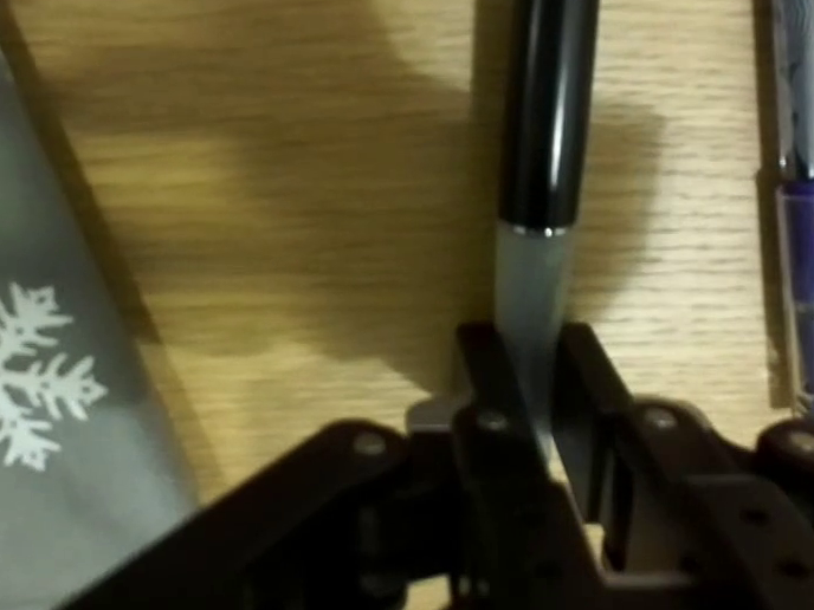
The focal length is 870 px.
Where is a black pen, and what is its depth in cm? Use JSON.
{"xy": [549, 93], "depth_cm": 14.0}
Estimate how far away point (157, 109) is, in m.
0.150
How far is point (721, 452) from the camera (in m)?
0.122
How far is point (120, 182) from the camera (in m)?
0.154
